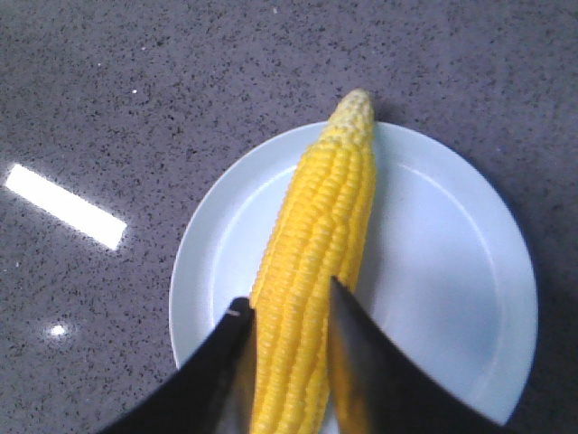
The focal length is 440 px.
The estimated depth of the spot at (68, 139) from the camera is 341 millimetres.
The z-distance from the camera to the spot at (183, 233) is 285 millimetres.
The distance separating the spot at (51, 335) and the spot at (154, 82) is roughly 189 millimetres.
